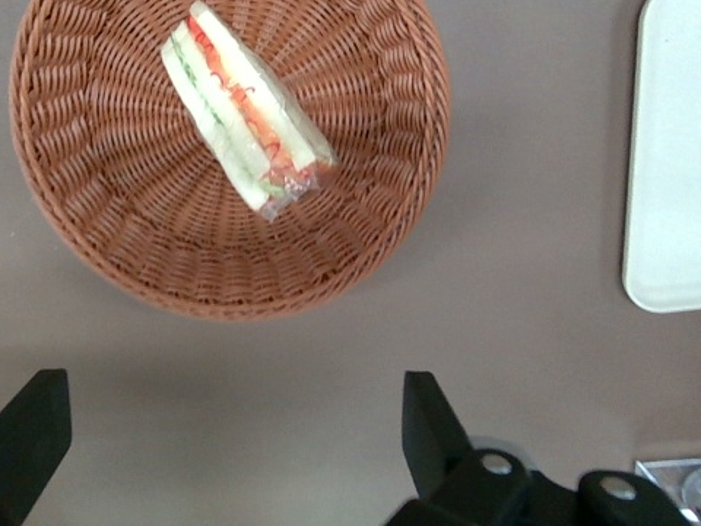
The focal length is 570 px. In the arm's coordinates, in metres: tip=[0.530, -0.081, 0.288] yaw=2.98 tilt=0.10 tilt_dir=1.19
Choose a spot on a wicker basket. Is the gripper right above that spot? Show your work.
Wicker basket: pixel (151, 146)
Spot straight below the gripper: (264, 220)
Offset right in the picture ≈ -0.090 m
Offset up in the picture ≈ 0.020 m
Picture right, in the arm's axes = (cos(yaw), sin(yaw)) = (cos(2.98), sin(2.98)) = (-0.987, 0.161)
Picture up, in the arm's axes = (-sin(yaw), cos(yaw)) = (-0.161, -0.987)
Move = offset right × picture right + offset up × picture up = -0.090 × (-0.987, 0.161) + 0.020 × (-0.161, -0.987) = (0.086, -0.034) m
Target = tip + move = (0.530, -0.081) + (0.086, -0.034) = (0.616, -0.115) m
Distance to move = √(0.086² + (-0.034)²) = 0.092 m
Lined up (within 0.02 m)? 0.092 ≥ 0.02, so no
